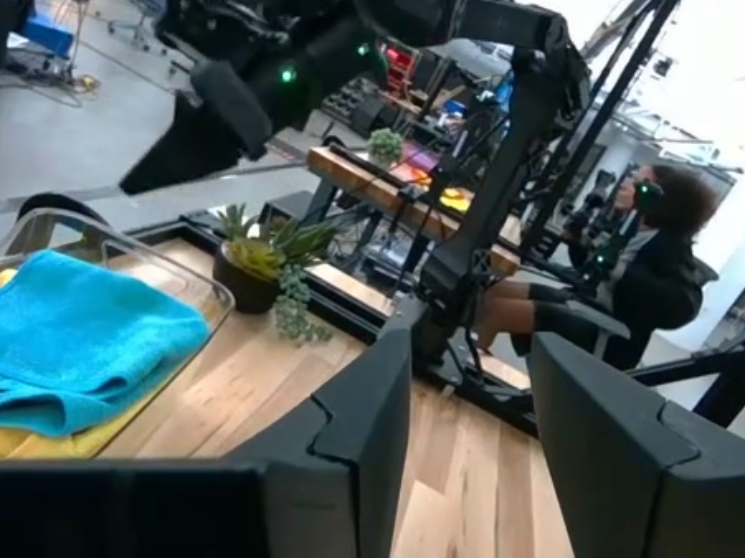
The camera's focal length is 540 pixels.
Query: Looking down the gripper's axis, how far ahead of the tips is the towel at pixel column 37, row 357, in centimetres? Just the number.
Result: 19.5
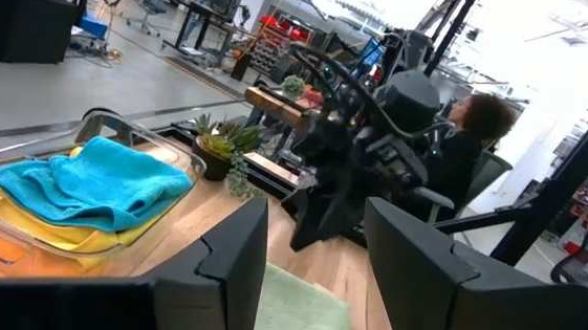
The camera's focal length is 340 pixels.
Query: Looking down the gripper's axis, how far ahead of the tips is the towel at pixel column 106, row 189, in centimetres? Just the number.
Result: 24.6
